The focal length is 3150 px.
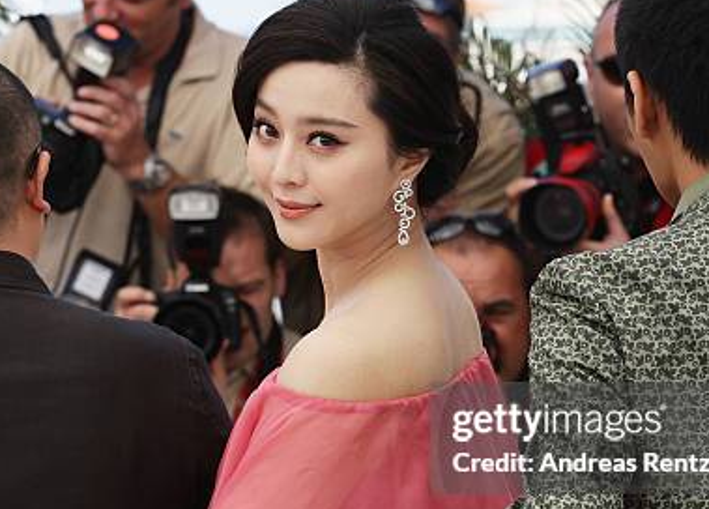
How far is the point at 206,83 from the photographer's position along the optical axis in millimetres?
6997

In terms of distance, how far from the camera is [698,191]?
10.1ft

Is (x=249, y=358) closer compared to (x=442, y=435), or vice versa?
(x=442, y=435)

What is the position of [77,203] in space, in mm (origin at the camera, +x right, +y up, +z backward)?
(-588, 109, -6673)

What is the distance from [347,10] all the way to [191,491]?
58 cm

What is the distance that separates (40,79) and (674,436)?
4.22m

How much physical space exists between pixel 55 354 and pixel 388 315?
38 centimetres

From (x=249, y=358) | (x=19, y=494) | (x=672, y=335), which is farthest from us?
(x=249, y=358)

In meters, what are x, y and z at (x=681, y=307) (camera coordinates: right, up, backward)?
(0.30, -0.05, -2.91)

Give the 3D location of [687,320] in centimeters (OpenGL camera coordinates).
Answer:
(31, -6, -291)

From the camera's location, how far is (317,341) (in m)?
3.40

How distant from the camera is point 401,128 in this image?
3.59m

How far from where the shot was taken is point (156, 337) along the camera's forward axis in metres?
3.60

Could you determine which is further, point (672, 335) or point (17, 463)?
point (17, 463)

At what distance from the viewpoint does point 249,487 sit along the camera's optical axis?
128 inches

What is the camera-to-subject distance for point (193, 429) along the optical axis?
11.8ft

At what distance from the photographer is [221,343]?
6.17 meters

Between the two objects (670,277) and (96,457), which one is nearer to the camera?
(670,277)

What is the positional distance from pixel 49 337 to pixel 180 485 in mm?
239

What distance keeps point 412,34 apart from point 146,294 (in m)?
2.60

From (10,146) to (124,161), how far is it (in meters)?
3.01

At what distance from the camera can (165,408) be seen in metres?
3.56

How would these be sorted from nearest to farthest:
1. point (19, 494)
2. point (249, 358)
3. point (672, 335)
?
point (672, 335), point (19, 494), point (249, 358)
